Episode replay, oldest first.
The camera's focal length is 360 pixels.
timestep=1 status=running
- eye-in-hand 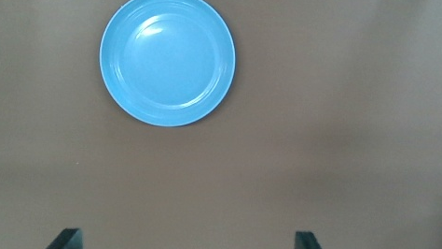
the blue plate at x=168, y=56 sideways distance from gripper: 58 millimetres left
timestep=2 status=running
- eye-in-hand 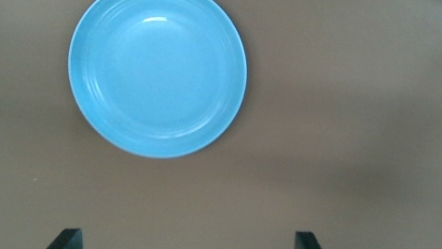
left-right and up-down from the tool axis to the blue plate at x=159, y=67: 53 millimetres left, then 76 millimetres up
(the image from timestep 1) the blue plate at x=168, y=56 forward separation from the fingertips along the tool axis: 399 millimetres
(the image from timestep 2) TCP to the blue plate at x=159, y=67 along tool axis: 266 millimetres
